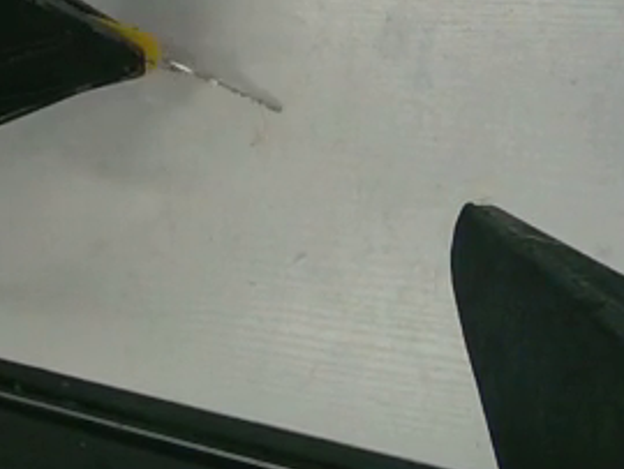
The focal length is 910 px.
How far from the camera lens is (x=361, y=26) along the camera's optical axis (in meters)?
0.372

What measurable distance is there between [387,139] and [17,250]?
0.205m

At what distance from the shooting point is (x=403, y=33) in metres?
0.366

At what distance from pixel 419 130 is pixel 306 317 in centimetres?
9.4

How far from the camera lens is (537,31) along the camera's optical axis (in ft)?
1.134

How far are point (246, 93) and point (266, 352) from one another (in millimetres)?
113

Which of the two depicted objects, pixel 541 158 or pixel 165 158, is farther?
pixel 165 158

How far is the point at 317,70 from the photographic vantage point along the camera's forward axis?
38.2 cm

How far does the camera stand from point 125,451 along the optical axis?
0.444 m

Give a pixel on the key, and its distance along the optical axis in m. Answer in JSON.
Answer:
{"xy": [225, 84], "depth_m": 0.400}

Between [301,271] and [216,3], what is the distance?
124 millimetres

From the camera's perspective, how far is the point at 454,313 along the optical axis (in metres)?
0.372

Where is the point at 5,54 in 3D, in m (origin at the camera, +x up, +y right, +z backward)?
(0.068, -0.116, -0.330)

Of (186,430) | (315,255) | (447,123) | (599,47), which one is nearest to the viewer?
(599,47)

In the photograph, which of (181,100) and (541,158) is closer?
(541,158)

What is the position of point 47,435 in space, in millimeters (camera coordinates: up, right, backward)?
(-100, -133, -462)

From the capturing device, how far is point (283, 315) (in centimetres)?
40.2

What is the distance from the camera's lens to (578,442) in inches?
4.23
